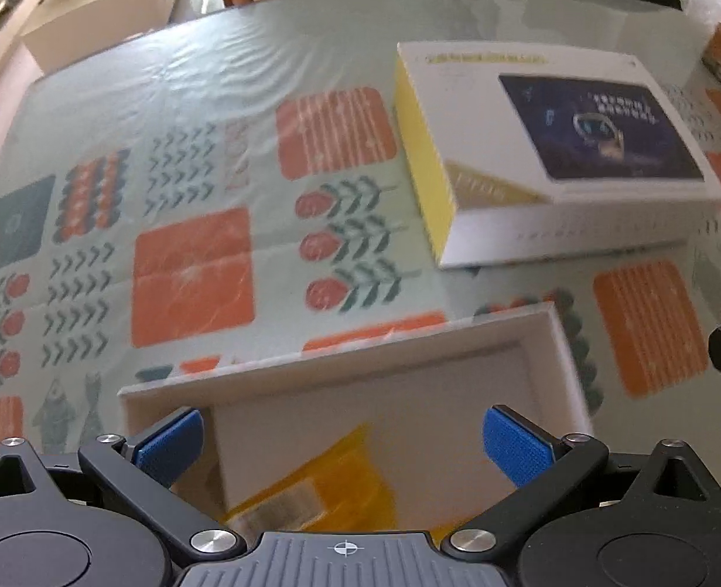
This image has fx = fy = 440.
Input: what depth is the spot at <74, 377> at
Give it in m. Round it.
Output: The camera is 0.29m from the spot at <74, 377>.
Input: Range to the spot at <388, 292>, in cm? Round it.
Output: That's 31cm.
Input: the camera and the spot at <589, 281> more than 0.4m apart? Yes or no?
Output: no
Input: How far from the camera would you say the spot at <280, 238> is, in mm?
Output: Approximately 327mm.
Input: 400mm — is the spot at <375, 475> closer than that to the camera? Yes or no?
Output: yes
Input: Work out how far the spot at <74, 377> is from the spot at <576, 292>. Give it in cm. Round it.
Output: About 39cm.
